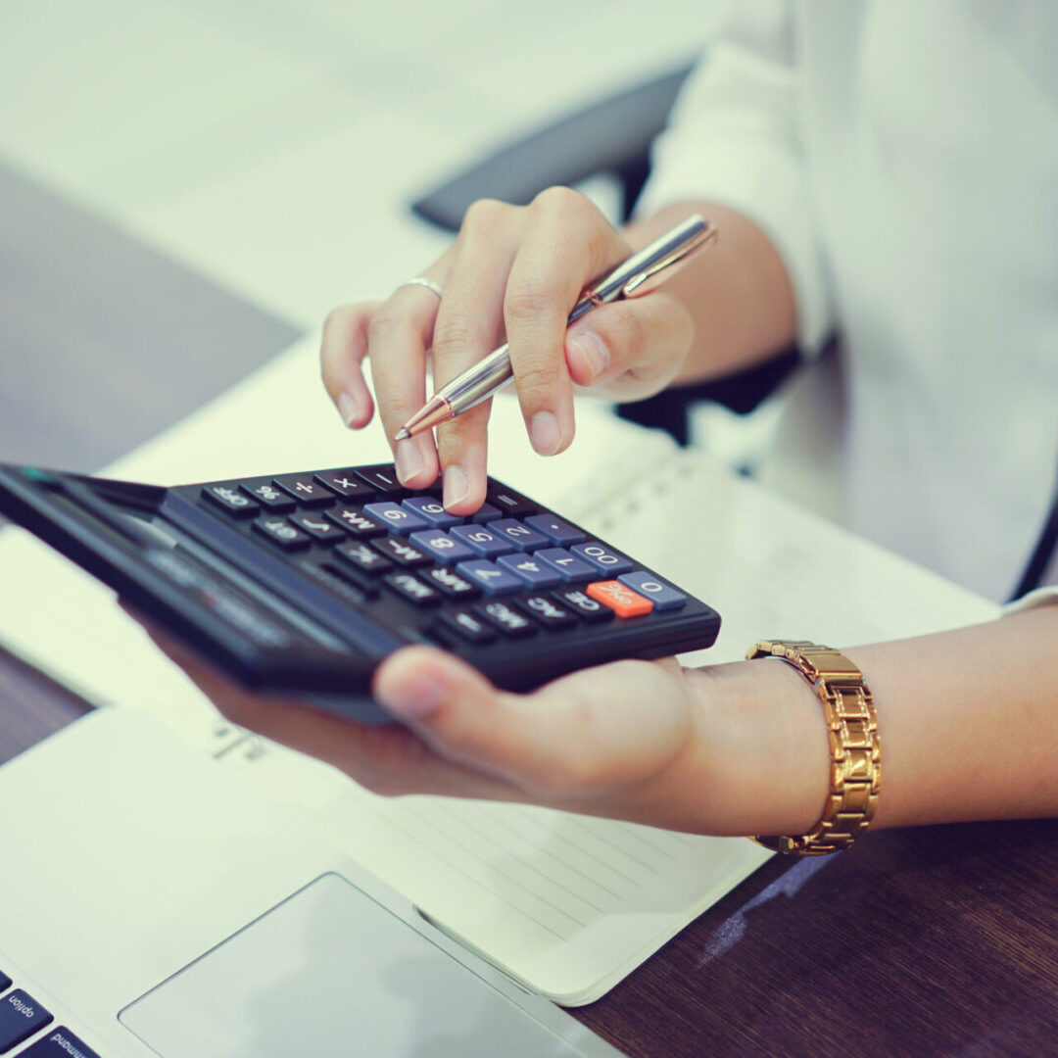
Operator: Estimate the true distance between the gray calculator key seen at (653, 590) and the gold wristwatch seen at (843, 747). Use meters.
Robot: 0.069
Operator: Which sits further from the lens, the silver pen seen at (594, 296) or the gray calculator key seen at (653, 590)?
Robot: silver pen
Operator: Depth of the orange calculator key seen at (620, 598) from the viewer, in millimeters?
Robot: 491
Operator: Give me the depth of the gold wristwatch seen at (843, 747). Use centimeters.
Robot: 51.0
